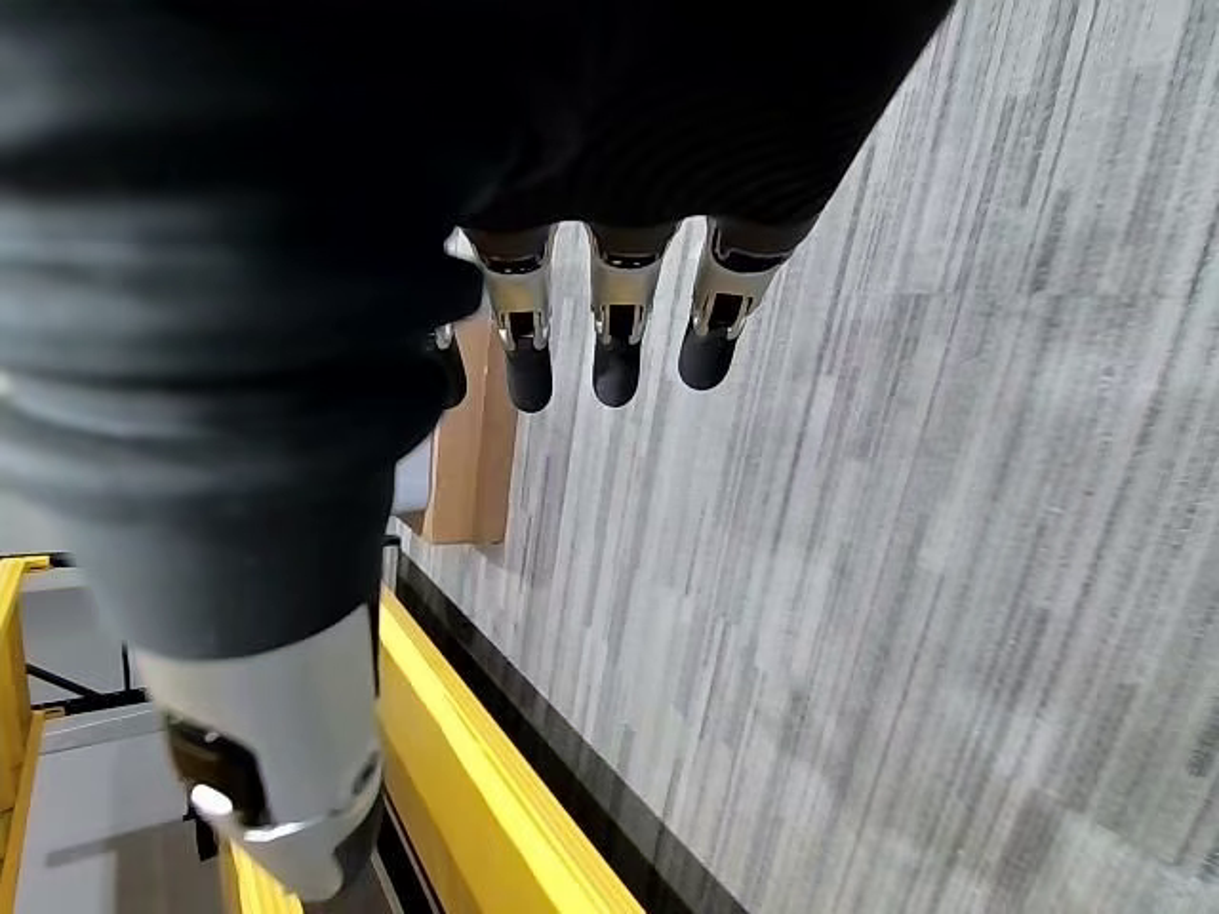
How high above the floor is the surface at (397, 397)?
roughly 23.3 inches
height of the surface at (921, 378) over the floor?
roughly 0.0 inches
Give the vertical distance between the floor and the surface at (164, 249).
roughly 24.0 inches
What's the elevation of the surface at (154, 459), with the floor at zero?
roughly 24.1 inches
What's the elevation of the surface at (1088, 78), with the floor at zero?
roughly 0.0 inches
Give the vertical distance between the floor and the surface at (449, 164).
roughly 23.2 inches
